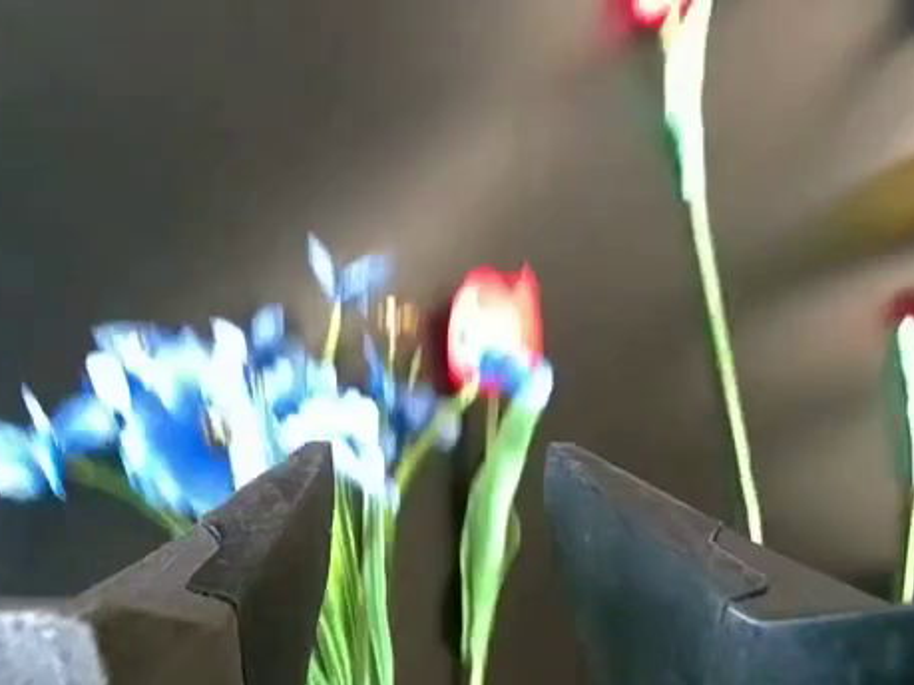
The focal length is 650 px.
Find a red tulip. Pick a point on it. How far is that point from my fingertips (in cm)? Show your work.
Where the fingertips would meet: pixel (448, 477), depth ≈ 11.0 cm
Red tulip: pixel (496, 325), depth ≈ 24.5 cm
Ahead = object depth - fingertip depth = 24.5 - 11.0 = 13.5 cm
Right of the fingertips ≈ 3.1 cm
Down from the fingertips ≈ -3.4 cm
Distance = √(ahead² + right² + down²) = √(13.5² + 3.1² + (-3.4)²) = 14.3 cm
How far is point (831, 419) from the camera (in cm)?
37.5
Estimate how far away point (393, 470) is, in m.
0.25
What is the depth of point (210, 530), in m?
0.07
